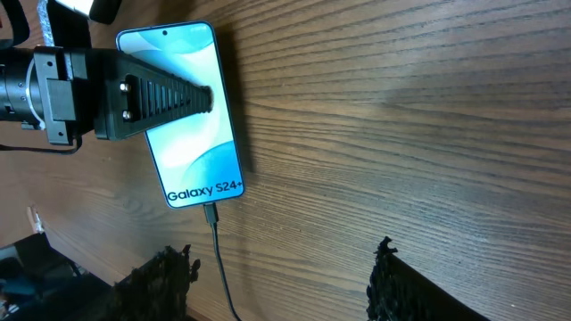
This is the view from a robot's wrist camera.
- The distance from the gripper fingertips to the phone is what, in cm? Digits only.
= 18.5
